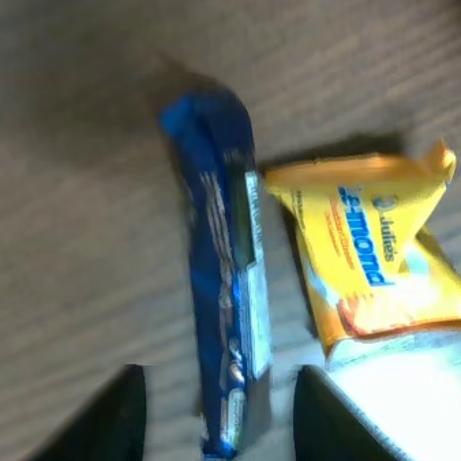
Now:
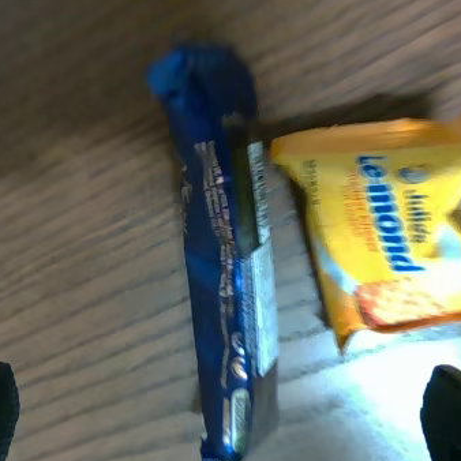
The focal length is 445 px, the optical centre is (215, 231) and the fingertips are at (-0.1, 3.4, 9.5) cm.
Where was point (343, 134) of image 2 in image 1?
[326, 169]
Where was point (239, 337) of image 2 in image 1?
[236, 343]
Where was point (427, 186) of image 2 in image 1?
[396, 213]
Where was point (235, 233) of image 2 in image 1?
[234, 253]
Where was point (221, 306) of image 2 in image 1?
[221, 316]
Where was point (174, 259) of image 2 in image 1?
[180, 274]
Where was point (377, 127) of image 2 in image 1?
[354, 163]
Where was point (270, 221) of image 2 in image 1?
[265, 243]
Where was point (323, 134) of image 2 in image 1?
[310, 169]
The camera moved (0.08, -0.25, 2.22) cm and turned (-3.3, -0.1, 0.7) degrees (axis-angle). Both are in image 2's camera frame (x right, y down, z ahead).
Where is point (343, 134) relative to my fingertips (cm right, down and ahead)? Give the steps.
In image 1: (326, 169)
Lens distortion: small
Corrected for the turn = (326, 169) rotated by (3.3, 0.1, -0.7) degrees = (327, 141)
Parallax in x = 327 − 343 = -16 px
Pixels from centre = 327 − 215 = 112 px
Depth = (focal length × move right − pixels from centre × move ahead) / parallax = (445 × 0.08 − 112 × 2.22) / (-16) = (35.6 − 248.64) / (-16) = -213.04 / (-16) = 13.3 cm
Right of the camera = (x − centre x) × depth / focal length = (343 − 215) × 13.3 / 445 = 3.8 cm
Down from the camera = (y − centre y) × depth / focal length = (134 − 231) × 13.3 / 445 = -2.9 cm
From the fingertips = (right, down, depth) − fingertips = (3.8, -2.9, 13.3) − (-0.1, 3.4, 9.5) = (3.9, -6.3, 3.8) cm
Would the fingertips close on that exact spot? no
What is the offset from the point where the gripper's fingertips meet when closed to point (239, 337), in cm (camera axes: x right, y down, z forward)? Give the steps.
In image 1: (236, 343)
Lens distortion: small
Corrected for the turn = (236, 343) rotated by (3.3, 0.1, -0.7) degrees = (238, 316)
Parallax in y = 316 − 337 = -21 px
Pixels from centre = 316 − 231 = 85 px
Depth = (focal length × move down − pixels from centre × move ahead) / parallax = (445 × (-0.25) − 85 × 2.22) / (-21) = (-111.25 − 188.7) / (-21) = -299.95 / (-21) = 14.3 cm
Right of the camera = (x − centre x) × depth / focal length = (239 − 215) × 14.3 / 445 = 0.8 cm
Down from the camera = (y − centre y) × depth / focal length = (337 − 231) × 14.3 / 445 = 3.4 cm
From the fingertips = (right, down, depth) − fingertips = (0.8, 3.4, 14.3) − (-0.1, 3.4, 9.5) = (0.9, 0.0, 4.8) cm
Would the fingertips close on that exact spot? no
